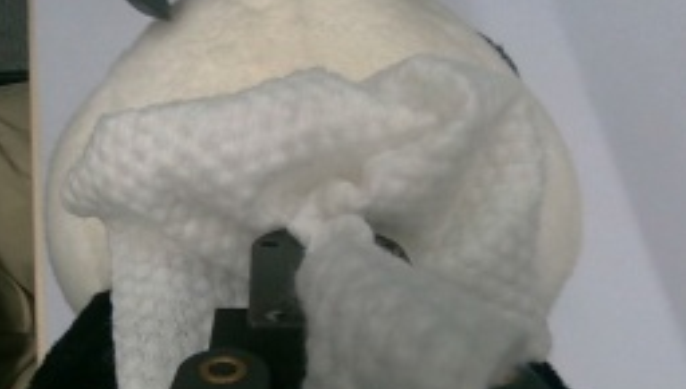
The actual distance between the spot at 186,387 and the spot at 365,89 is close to 6 centimeters.
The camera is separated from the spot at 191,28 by 15 centimeters.
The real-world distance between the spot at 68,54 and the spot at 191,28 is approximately 13 centimeters.
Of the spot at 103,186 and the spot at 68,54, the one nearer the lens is the spot at 103,186.
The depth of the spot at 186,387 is 7 centimeters.
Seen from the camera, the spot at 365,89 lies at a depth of 10 centimeters.
